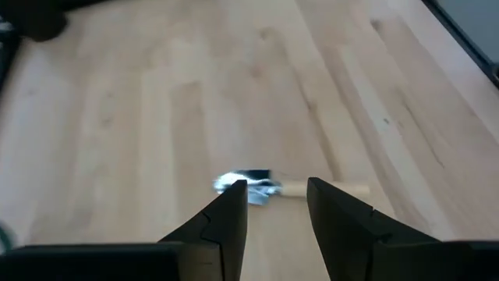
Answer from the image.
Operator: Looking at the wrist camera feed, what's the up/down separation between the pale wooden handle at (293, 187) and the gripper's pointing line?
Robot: Just 9.0 centimeters down.
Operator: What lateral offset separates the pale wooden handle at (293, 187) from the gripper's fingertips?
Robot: It's 3.7 centimeters to the right.
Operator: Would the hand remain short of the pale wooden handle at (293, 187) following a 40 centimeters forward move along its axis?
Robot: no
